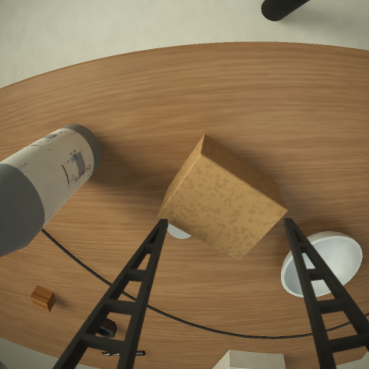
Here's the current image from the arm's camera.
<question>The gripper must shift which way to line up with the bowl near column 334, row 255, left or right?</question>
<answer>right</answer>
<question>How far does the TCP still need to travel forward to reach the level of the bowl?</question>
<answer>46mm</answer>
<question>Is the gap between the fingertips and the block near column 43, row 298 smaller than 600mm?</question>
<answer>yes</answer>
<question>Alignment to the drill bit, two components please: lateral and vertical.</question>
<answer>139mm left / 307mm down</answer>
